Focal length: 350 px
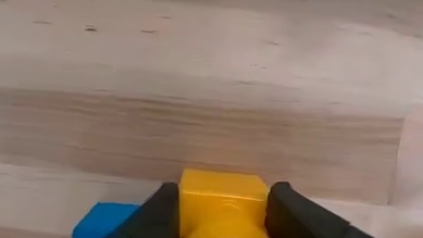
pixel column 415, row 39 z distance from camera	14.9 centimetres
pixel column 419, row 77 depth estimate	15.0 centimetres
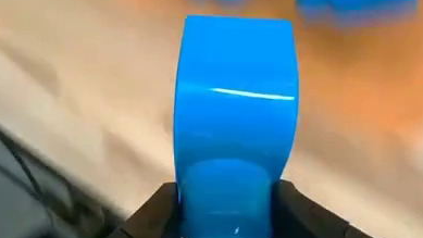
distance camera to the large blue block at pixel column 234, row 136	9.1 centimetres
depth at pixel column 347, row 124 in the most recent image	23.9 centimetres
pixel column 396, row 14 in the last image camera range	20.2 centimetres
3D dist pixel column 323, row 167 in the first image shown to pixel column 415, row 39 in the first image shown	6.4 centimetres
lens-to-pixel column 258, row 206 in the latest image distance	9.4 centimetres
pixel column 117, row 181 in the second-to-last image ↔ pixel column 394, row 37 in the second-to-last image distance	12.7 centimetres
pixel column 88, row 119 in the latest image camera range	35.5 centimetres
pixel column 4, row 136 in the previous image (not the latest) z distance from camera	14.0 centimetres
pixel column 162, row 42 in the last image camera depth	28.1 centimetres
